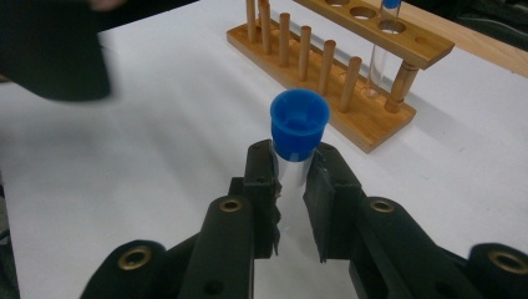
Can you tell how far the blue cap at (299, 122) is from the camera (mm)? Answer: 69 mm.
